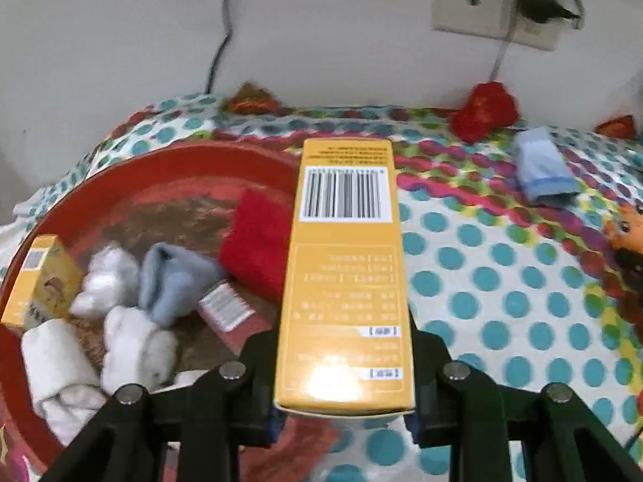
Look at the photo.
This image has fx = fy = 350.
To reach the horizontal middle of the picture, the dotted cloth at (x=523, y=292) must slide left.
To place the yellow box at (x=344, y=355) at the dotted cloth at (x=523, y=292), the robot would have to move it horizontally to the right in the image.
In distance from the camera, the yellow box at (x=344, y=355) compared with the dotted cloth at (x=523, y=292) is closer.
